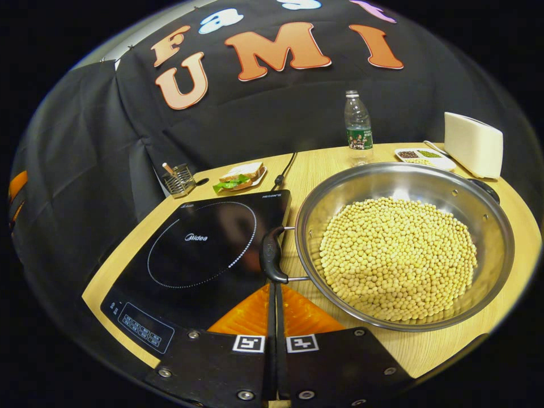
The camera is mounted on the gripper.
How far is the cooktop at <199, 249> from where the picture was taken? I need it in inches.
9.2
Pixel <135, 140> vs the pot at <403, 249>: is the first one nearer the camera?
no
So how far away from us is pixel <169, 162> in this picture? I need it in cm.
82.7
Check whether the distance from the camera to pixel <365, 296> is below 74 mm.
no
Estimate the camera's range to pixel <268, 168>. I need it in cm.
57.7
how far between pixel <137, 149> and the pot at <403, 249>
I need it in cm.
106.2
